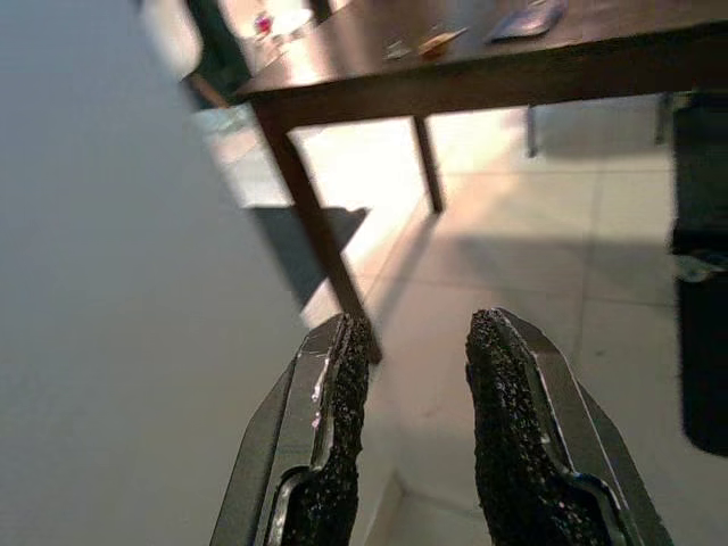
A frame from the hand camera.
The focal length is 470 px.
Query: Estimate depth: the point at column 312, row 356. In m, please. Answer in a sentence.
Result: The camera is separated from the point at column 312, row 356 by 0.088 m.
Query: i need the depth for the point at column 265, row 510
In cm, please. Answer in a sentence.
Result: The range from the camera to the point at column 265, row 510 is 6.2 cm.
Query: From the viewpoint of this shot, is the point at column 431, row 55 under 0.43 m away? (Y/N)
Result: N
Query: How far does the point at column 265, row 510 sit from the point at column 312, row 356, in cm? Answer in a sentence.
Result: From the point at column 312, row 356 to the point at column 265, row 510 it is 3.1 cm.
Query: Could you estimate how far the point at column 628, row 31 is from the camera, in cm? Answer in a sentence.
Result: Seen from the camera, the point at column 628, row 31 lies at a depth of 48.4 cm.
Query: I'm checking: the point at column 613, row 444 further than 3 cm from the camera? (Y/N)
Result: Y
